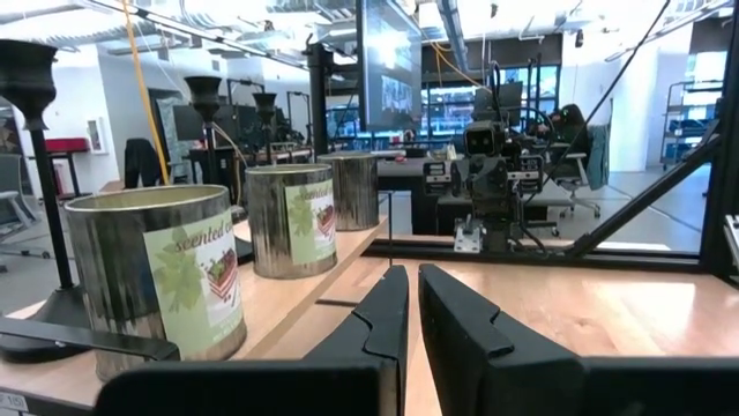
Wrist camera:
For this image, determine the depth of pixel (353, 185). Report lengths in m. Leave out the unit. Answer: 0.454
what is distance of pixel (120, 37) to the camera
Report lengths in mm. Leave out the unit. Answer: 4991
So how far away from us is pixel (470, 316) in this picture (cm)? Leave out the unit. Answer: 7.2
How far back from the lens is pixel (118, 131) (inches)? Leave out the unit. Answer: 208.9
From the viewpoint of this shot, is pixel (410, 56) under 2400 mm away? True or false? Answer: True.
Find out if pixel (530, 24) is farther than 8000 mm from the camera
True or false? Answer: False.
